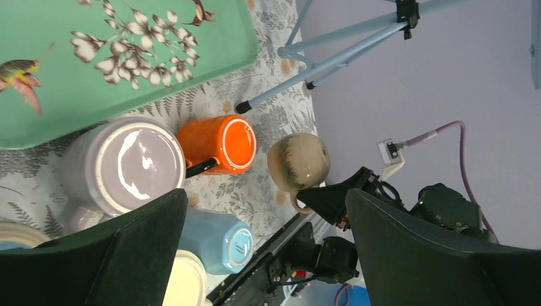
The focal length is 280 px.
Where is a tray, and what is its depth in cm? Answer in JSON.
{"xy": [111, 54], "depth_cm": 32.2}
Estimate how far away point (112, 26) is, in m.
0.32
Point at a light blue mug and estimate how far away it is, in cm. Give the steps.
Pixel: (217, 237)
Edge pixels: (211, 273), (222, 212)
Size in pixels = sqrt((222 - 211)**2 + (273 - 212)**2) = 62 px
True size ~ 7.4 cm
Distance from the camera = focal length * true size / size in pixels = 280 * 7.4 / 62 = 33.4 cm
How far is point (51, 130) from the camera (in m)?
0.27
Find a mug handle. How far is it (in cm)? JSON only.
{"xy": [211, 162], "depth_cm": 35.2}
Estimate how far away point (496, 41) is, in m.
0.56
